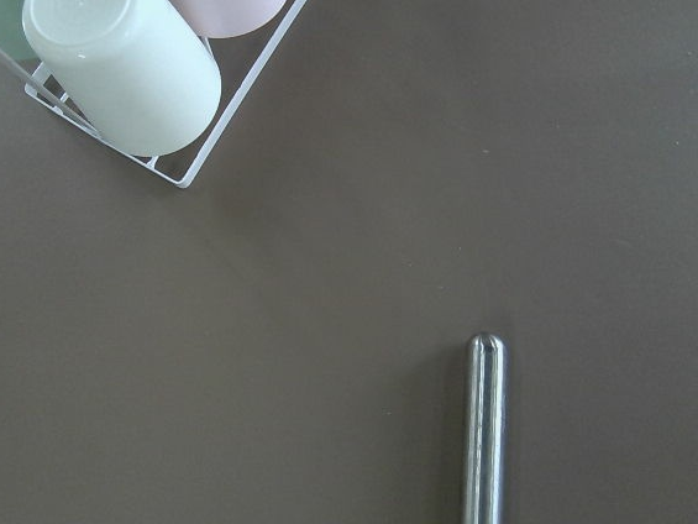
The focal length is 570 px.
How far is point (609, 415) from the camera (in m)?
0.354
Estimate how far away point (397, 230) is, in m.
0.379
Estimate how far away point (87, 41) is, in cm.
23.3
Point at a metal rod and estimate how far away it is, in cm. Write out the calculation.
Pixel: (488, 357)
Endpoints: (466, 428), (505, 429)
Span in the image = sqrt((505 - 466)^2 + (429 - 428)^2) = 39 px
Physical span ≈ 2.2 cm
Depth = focal length * physical span / span in the image = 570 * 2.2 / 39 = 32.2 cm
